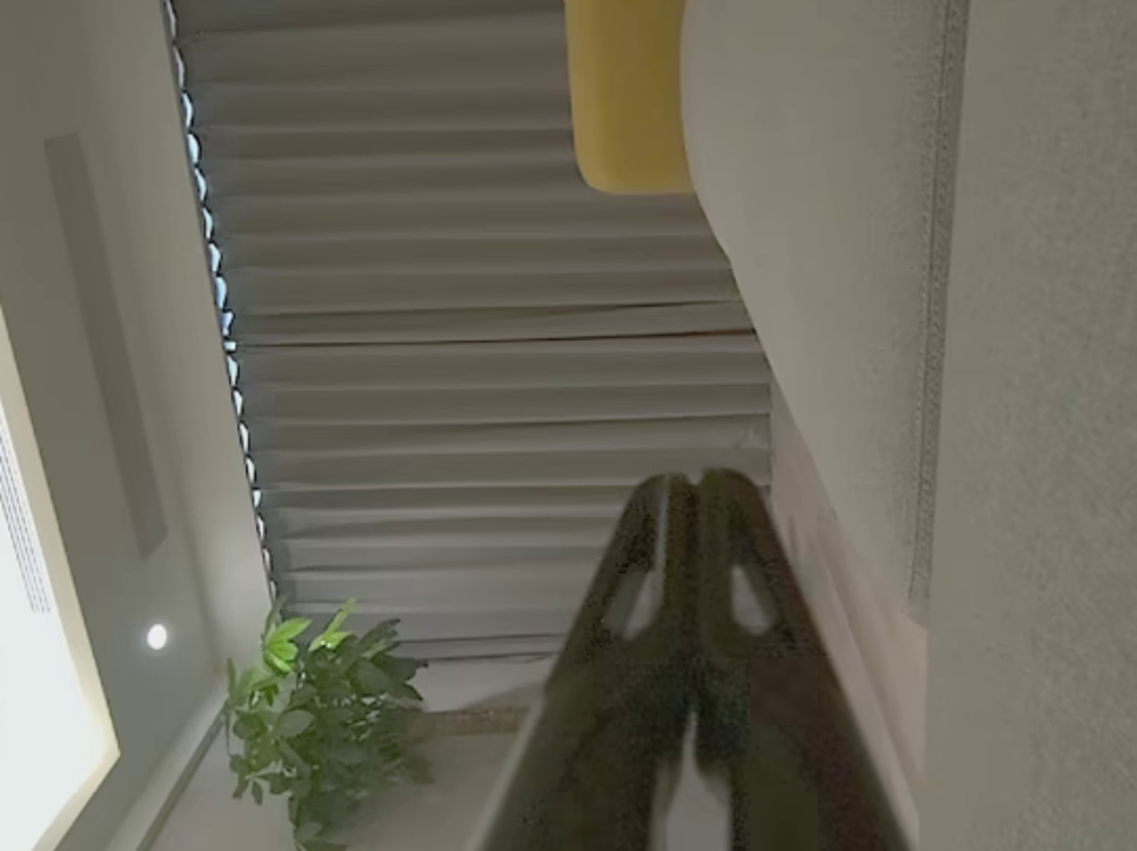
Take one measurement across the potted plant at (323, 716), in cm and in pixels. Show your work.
Physical span ≈ 70.0 cm
Edges: (315, 637), (338, 850)
Span in pixels = sqrt((338 - 315)^2 + (850 - 637)^2) = 214 px
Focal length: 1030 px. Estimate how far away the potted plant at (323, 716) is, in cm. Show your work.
Distance = focal length * physical span / span in pixels = 1030 * 70.0 / 214 = 336.9 cm
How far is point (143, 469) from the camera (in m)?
3.764
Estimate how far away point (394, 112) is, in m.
3.554
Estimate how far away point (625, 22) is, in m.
2.639
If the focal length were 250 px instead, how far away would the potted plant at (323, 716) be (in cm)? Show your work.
Distance = focal length * physical span / span in pixels = 250 * 70.0 / 214 = 81.8 cm
